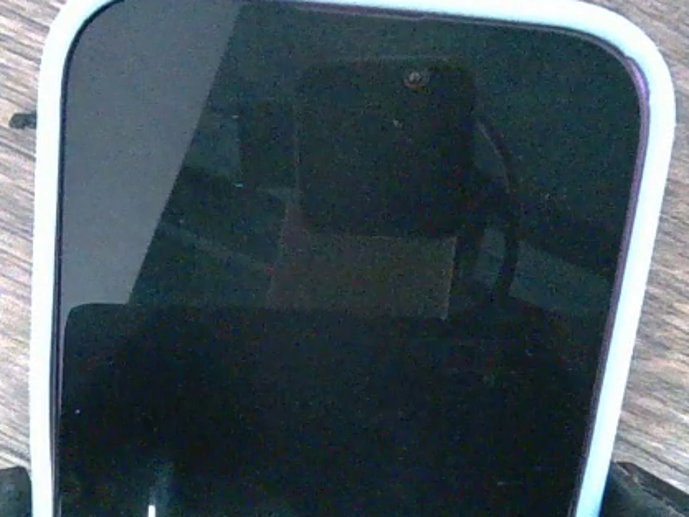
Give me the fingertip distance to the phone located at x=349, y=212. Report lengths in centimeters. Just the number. 4.5
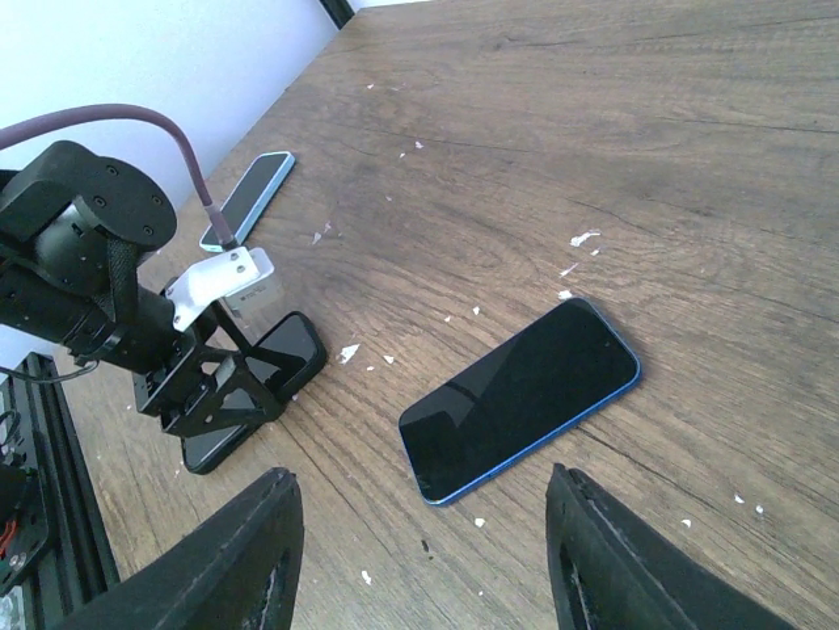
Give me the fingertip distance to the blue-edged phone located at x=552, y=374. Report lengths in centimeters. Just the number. 21.9
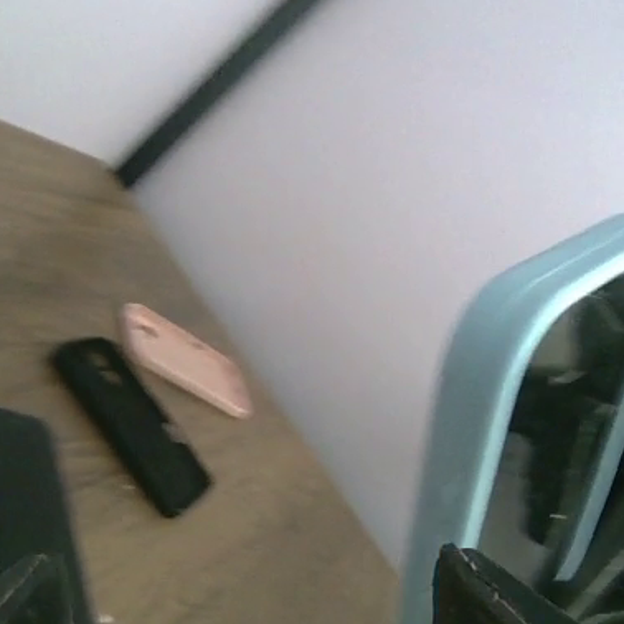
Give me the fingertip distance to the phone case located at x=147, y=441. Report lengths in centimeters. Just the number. 40.5
